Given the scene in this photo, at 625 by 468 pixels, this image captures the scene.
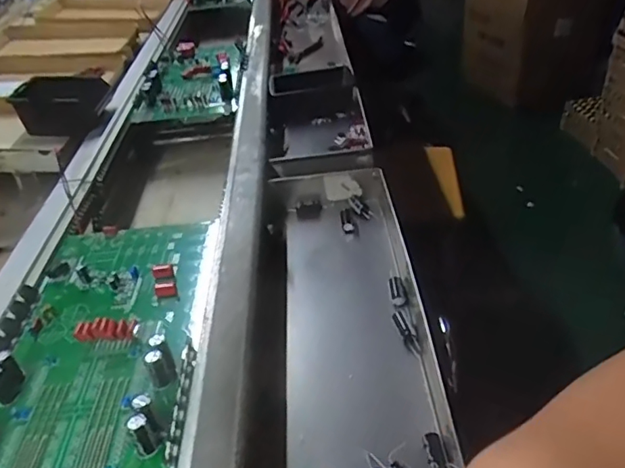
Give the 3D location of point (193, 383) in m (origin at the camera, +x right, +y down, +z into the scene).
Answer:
(-0.099, 0.124, 0.450)

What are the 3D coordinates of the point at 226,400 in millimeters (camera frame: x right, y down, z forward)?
(-67, 129, 422)

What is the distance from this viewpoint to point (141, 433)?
1.289 feet

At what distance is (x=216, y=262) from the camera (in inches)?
22.59

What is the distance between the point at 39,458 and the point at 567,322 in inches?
58.90

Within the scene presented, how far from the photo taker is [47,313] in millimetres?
535

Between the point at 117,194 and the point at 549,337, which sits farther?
the point at 549,337

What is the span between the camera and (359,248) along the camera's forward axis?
0.652 m

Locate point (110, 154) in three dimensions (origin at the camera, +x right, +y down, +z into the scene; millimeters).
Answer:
(-304, -120, 816)

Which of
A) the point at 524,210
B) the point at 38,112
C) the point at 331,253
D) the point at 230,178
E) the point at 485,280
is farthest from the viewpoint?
the point at 524,210

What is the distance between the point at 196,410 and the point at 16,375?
6.77 inches

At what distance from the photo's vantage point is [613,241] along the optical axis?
1261mm

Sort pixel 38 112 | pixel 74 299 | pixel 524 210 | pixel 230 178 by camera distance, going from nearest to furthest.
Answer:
pixel 74 299 < pixel 230 178 < pixel 38 112 < pixel 524 210

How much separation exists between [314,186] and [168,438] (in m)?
0.391

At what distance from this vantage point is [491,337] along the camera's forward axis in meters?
1.718

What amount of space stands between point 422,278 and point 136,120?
3.585ft

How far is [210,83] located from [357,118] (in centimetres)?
28.7

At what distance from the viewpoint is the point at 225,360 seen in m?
0.459

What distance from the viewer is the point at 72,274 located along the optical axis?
23.02 inches

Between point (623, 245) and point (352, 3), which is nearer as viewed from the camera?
point (623, 245)

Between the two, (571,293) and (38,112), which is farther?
(571,293)

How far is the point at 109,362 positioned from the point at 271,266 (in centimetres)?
19.7

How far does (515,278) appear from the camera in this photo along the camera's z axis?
1.554 m
